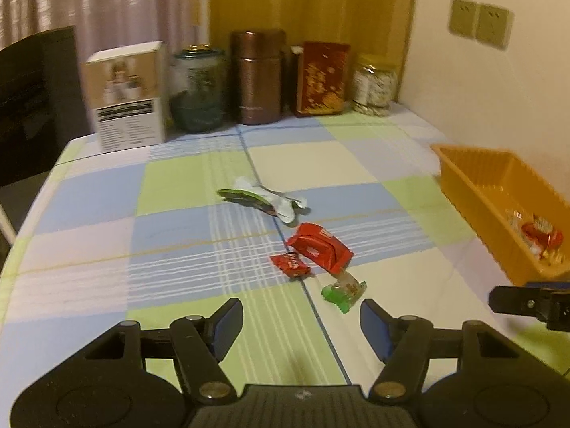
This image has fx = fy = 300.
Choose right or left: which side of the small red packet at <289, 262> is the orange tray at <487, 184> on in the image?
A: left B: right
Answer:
B: right
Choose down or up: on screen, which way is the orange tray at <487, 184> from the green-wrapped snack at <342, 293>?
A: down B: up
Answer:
B: up
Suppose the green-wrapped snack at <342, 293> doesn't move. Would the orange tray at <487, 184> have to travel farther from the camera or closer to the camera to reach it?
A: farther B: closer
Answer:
B: closer
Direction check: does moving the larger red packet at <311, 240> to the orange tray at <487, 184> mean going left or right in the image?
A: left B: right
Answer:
B: right
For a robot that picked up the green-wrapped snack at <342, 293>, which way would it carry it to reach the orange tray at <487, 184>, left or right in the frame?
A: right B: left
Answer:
A: right
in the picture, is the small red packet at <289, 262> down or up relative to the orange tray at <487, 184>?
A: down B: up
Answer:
A: down
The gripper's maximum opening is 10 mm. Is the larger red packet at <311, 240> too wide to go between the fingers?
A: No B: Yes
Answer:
B: Yes
